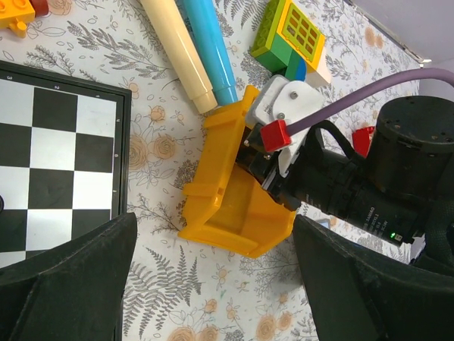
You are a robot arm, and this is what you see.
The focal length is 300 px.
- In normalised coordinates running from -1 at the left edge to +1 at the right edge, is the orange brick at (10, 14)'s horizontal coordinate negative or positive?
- Negative.
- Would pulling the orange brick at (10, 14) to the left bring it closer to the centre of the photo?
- No.
